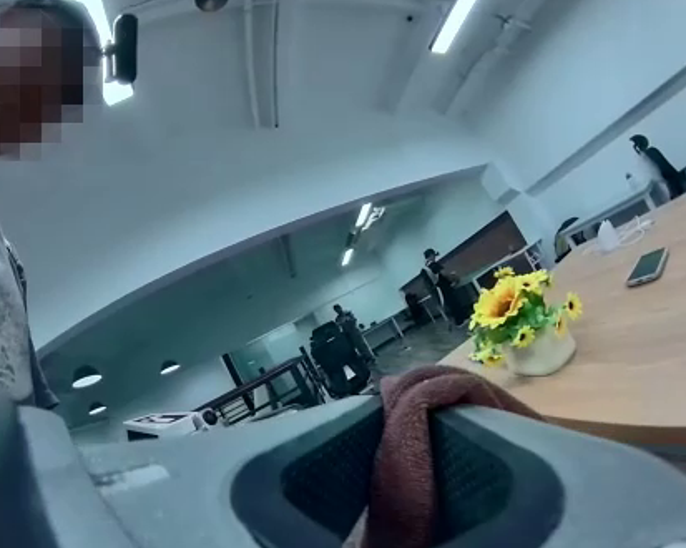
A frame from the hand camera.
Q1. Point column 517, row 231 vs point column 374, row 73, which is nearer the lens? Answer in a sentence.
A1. Point column 374, row 73 is nearer the lens.

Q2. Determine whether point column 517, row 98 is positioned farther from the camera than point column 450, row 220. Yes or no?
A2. no

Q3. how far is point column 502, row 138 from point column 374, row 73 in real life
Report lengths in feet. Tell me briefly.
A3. ~6.5 ft

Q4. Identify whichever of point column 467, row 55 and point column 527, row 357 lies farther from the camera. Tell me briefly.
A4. Point column 467, row 55, I'd say.

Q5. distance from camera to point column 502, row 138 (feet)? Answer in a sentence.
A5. I'd estimate 9.2 ft.

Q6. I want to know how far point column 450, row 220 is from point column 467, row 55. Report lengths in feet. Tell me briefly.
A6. Around 9.6 ft, point to point.

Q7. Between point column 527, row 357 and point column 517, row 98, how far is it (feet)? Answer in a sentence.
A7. They're about 12.0 ft apart.

